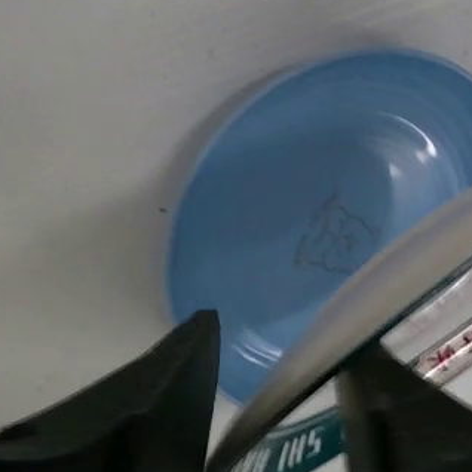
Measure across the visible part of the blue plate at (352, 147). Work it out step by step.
Real size: about 17.8 cm
Edges: (174, 315), (458, 67)
Size in the image = sqrt((458 - 174)^2 + (315 - 67)^2) = 377 px
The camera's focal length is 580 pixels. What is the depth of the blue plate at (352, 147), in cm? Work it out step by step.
Distance = focal length * real size / size in the image = 580 * 17.8 / 377 = 27.4 cm
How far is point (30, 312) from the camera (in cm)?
26.4
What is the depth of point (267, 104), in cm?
25.7
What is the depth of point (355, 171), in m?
0.29
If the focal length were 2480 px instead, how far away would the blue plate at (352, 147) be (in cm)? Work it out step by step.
Distance = focal length * real size / size in the image = 2480 * 17.8 / 377 = 117.1 cm
